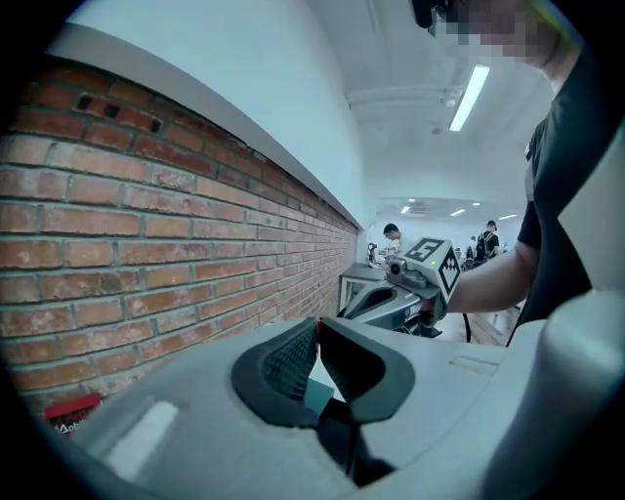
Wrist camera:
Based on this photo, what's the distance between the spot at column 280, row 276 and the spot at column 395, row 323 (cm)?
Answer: That's roughly 59.2cm.
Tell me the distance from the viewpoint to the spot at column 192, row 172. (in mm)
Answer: Looks like 294mm.
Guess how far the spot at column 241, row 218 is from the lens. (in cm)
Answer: Depth: 46.6cm.
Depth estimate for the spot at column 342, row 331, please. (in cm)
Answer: Approximately 8.3cm.
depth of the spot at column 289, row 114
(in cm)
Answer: Looks like 41.4cm.
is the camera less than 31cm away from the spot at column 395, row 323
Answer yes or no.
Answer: yes
